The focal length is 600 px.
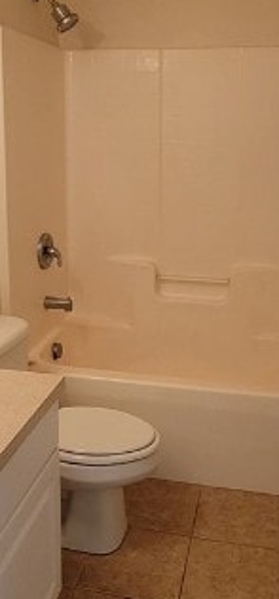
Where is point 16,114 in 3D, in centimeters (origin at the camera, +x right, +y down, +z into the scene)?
(-48, -74, 231)

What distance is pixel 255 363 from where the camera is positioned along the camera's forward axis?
3.03 meters

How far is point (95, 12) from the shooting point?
2.80m

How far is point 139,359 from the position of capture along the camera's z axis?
315 cm

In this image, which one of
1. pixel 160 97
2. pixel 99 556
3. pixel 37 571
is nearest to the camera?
pixel 37 571

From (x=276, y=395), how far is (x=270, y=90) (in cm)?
141

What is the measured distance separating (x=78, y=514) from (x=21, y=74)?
166 centimetres

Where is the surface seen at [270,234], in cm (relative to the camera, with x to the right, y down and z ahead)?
(64, -33, 292)

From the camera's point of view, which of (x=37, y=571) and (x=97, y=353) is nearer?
(x=37, y=571)

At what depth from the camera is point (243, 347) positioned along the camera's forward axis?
306cm

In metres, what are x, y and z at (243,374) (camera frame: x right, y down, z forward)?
(0.52, 0.35, 3.04)

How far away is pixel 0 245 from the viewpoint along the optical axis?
2.33 m

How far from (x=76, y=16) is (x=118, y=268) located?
1.24 m

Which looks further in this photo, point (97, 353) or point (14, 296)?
point (97, 353)

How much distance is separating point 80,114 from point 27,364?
4.32 ft

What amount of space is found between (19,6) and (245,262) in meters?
1.56

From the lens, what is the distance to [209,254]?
301 centimetres

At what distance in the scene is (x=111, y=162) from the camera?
9.80 feet

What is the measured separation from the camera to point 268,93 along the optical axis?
274 cm

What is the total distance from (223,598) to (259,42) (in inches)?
88.5

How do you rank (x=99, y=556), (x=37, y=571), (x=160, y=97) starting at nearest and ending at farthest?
(x=37, y=571), (x=99, y=556), (x=160, y=97)

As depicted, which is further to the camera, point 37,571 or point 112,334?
point 112,334

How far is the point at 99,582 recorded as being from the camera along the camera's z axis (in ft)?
6.52
